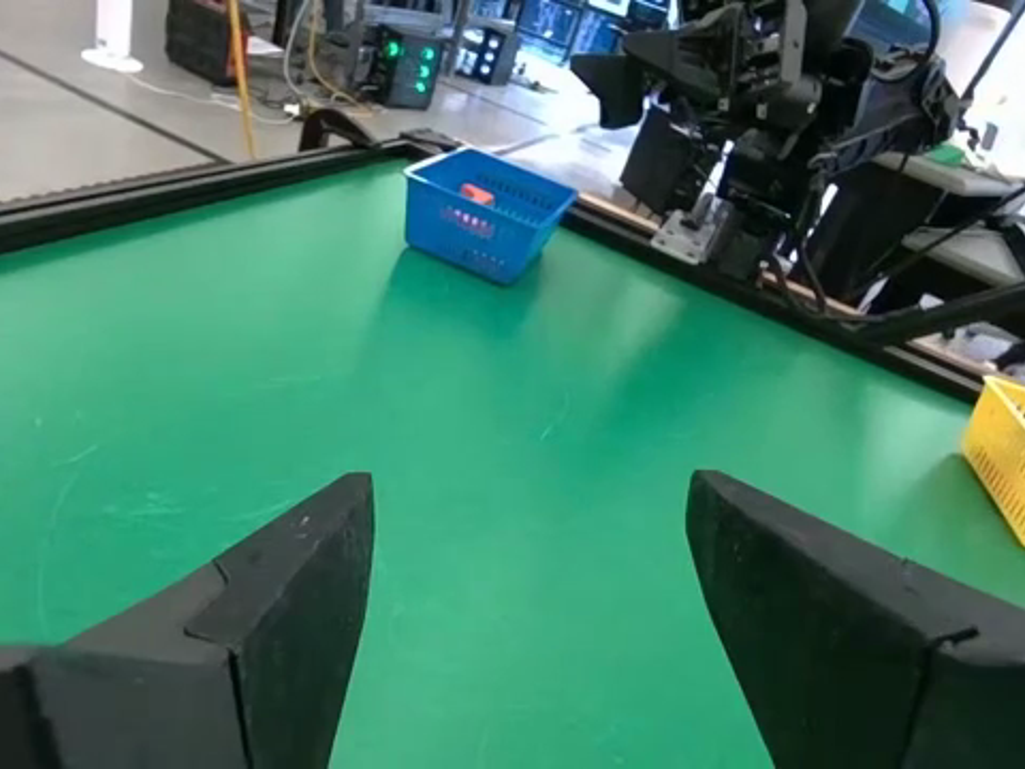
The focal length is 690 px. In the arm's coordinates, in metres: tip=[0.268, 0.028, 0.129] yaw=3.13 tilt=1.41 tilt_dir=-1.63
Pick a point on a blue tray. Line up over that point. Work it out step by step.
Blue tray: pixel (483, 210)
Where the gripper would land: below the picture
Offset right in the picture ≈ 0.021 m
Offset up in the picture ≈ 0.410 m
Picture right, in the arm's axes = (cos(yaw), sin(yaw)) = (cos(3.13), sin(3.13)) = (-1.000, 0.012)
Picture up, in the arm's axes = (-sin(yaw), cos(yaw)) = (-0.012, -1.000)
Move = offset right × picture right + offset up × picture up = 0.021 × (-1.000, 0.012) + 0.410 × (-0.012, -1.000) = (-0.026, -0.410) m
Goal = tip + move = (0.268, 0.028) + (-0.026, -0.410) = (0.242, -0.382) m
Length of the move = √((-0.026)² + (-0.410)²) = 0.411 m
Lined up before moving (within 0.02 m)? 0.411 ≥ 0.02, so no
